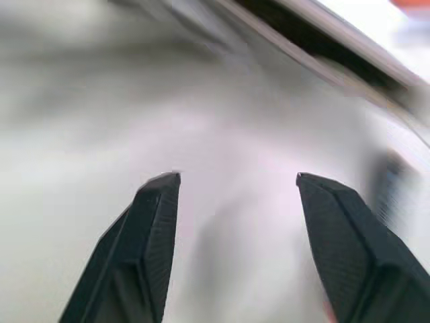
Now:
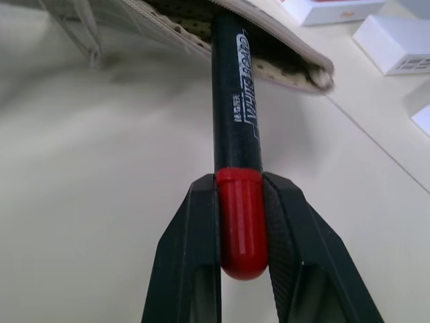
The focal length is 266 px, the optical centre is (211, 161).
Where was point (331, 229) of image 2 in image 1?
on the gripper
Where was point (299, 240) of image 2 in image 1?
on the gripper
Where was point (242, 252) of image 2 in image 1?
moved
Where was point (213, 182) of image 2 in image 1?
on the gripper
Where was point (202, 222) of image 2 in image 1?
on the gripper
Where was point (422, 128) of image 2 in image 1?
out of view
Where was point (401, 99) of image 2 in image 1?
out of view
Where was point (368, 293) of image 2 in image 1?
on the gripper
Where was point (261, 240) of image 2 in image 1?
on the gripper
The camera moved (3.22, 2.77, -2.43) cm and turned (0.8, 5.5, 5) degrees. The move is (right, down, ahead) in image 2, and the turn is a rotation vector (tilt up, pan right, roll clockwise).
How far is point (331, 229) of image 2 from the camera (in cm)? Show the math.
Match in image 1: it moves with the camera, so can't triangulate
Depth ≈ 6.9 cm
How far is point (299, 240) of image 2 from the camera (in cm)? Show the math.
Match in image 1: it moves with the camera, so can't triangulate
Depth ≈ 6.1 cm
